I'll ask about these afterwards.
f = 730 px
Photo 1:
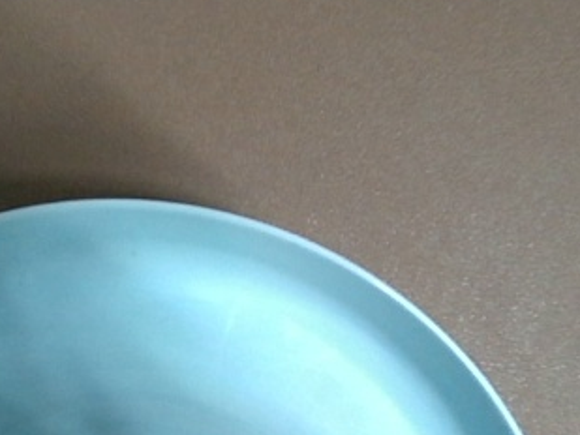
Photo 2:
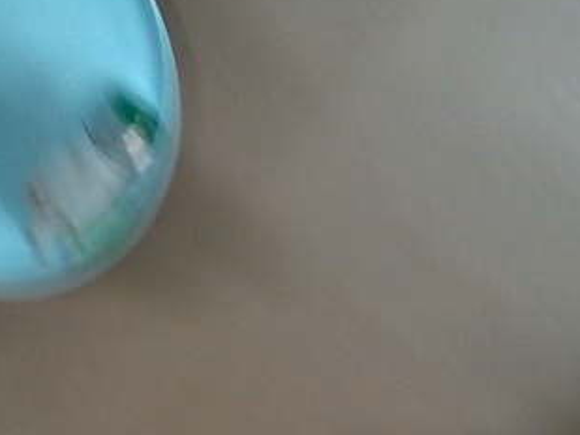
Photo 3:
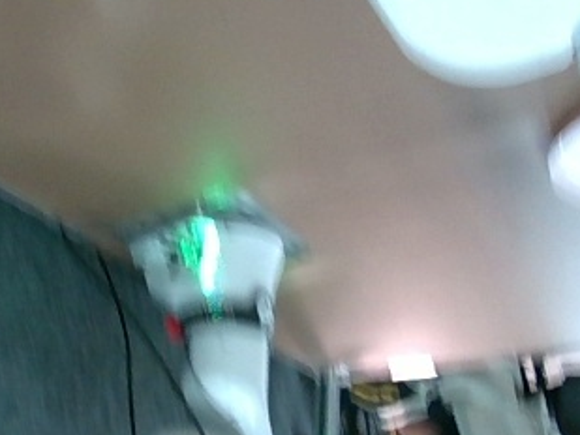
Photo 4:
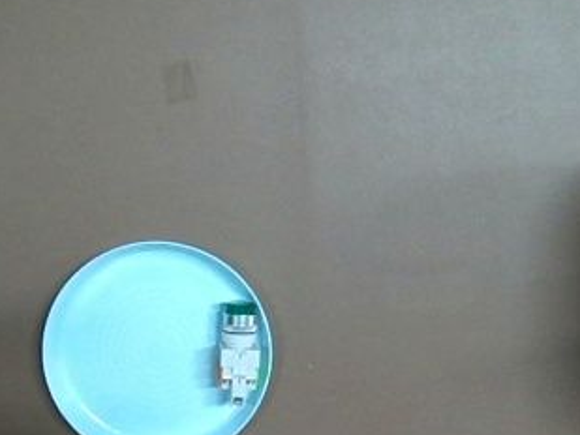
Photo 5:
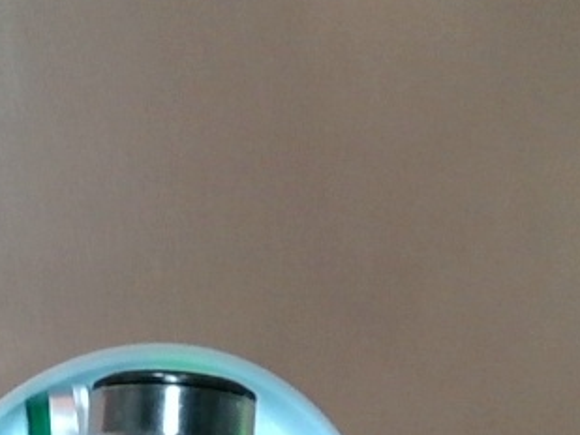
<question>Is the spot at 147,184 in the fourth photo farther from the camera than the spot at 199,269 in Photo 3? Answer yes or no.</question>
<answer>no</answer>
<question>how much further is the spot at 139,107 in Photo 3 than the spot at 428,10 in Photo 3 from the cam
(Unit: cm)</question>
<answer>33.9 cm</answer>
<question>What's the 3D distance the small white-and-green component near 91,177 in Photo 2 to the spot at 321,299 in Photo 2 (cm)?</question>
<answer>12.3 cm</answer>
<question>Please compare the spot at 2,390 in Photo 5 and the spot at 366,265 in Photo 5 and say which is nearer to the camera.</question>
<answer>the spot at 2,390 in Photo 5</answer>
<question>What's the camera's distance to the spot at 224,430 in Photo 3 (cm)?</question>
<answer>85.8 cm</answer>
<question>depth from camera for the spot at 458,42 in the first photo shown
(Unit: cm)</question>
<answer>16.3 cm</answer>
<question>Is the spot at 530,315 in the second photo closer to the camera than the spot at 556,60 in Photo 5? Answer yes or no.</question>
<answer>yes</answer>
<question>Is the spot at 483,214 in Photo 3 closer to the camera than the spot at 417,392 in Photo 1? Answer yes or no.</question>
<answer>no</answer>
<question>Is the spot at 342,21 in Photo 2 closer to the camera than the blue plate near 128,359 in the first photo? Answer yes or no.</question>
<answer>no</answer>
